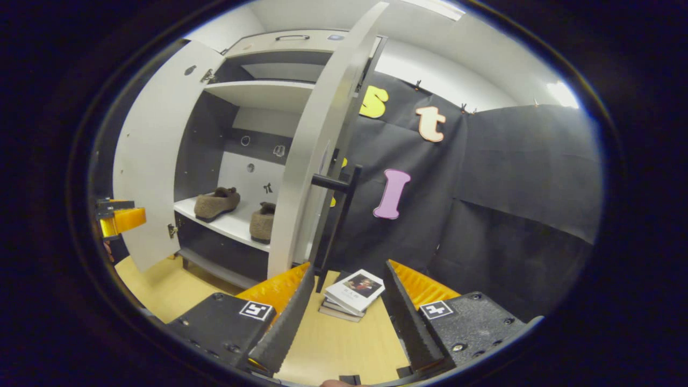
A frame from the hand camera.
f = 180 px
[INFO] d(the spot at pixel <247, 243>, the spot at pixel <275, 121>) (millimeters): 528
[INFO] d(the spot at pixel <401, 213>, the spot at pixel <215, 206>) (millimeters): 896
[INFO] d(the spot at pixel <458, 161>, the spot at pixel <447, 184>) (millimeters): 178
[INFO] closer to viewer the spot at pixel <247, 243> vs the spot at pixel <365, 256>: spot at pixel <247, 243>
